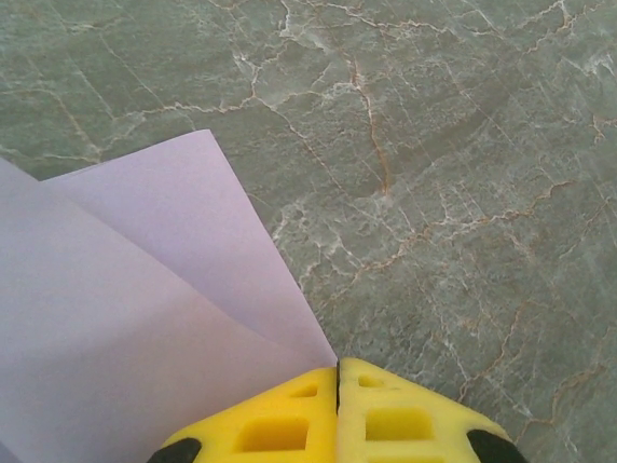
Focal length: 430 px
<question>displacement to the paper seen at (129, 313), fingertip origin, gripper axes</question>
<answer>4.3 cm left, 2.1 cm up, 0.2 cm back</answer>
